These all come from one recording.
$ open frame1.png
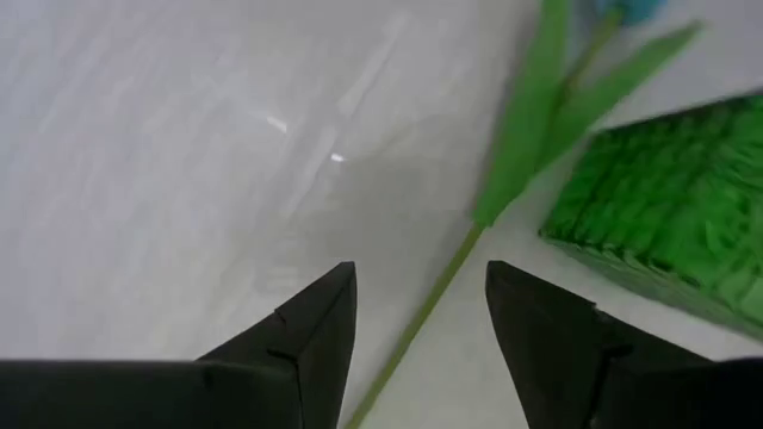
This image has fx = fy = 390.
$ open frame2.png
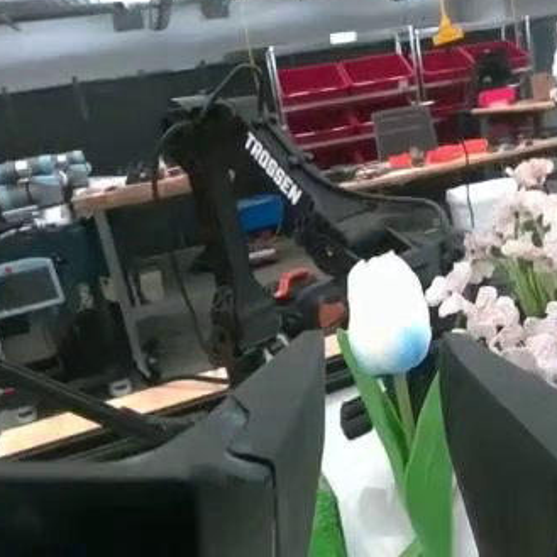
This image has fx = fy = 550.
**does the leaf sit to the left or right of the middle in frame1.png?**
Right.

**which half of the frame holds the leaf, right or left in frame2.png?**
Right.

